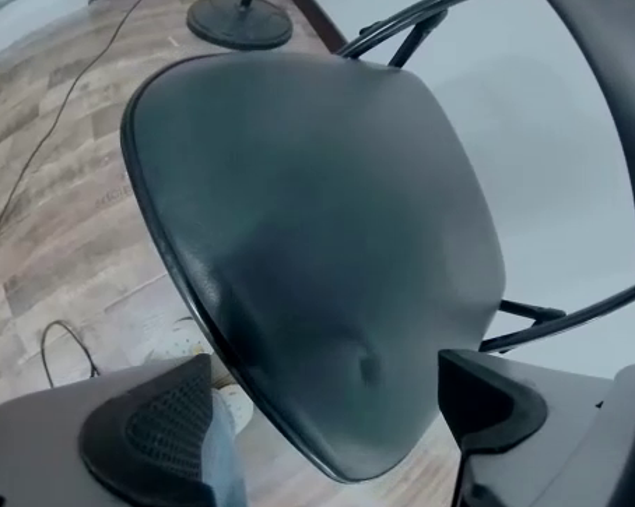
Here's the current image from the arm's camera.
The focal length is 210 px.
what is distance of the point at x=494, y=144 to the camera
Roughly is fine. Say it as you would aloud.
Three hundred fifty-eight millimetres
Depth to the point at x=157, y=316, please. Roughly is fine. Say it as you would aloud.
Four hundred five millimetres
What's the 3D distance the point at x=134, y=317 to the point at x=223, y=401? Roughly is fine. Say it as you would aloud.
Two hundred sixty-five millimetres
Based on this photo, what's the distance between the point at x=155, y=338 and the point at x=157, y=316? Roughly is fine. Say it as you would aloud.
Fifty-one millimetres
